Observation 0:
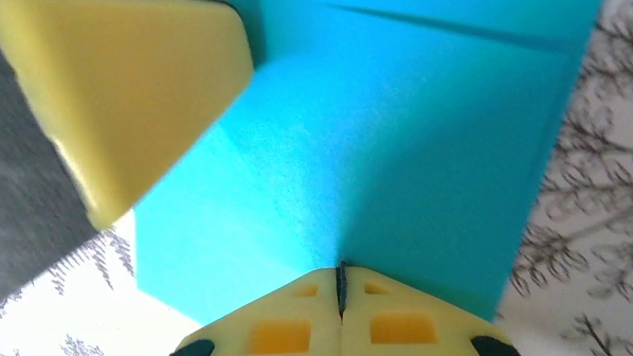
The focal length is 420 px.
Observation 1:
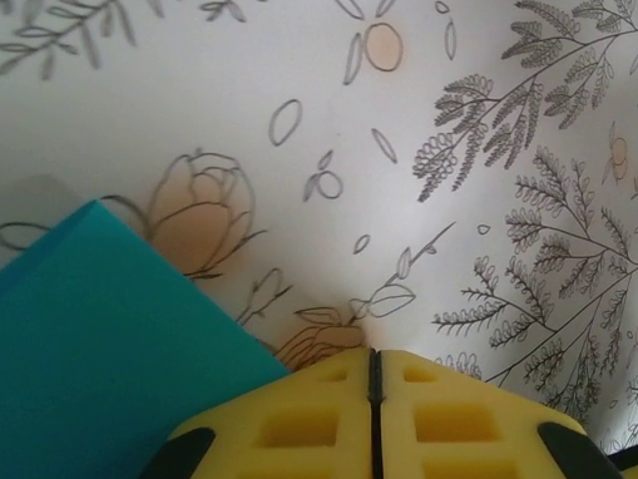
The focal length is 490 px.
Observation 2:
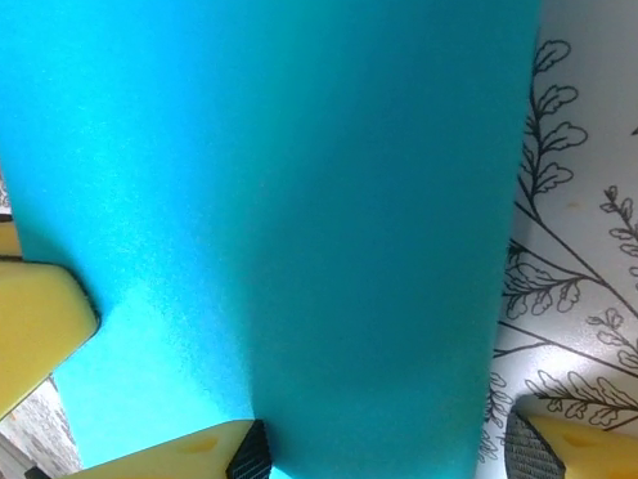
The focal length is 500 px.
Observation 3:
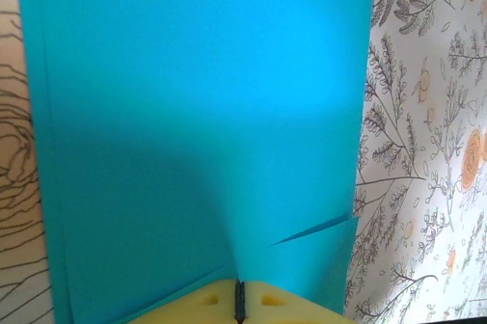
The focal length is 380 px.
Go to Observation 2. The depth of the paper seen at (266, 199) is 7.4cm.
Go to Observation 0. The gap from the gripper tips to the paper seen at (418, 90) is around 5.0cm.
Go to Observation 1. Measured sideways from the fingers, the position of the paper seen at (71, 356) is 3.8cm to the left.
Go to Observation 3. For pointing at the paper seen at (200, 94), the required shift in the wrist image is up.
